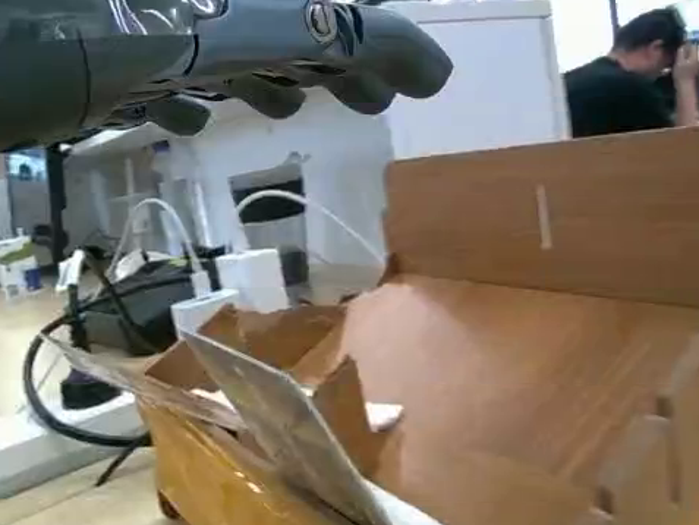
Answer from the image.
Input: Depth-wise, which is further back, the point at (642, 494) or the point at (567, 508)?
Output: The point at (567, 508)
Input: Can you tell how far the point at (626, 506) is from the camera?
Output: 12.7 cm
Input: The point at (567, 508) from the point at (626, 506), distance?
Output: 5.3 cm
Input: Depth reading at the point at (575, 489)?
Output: 18.1 cm
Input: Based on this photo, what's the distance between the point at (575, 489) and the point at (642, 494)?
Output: 5.4 cm
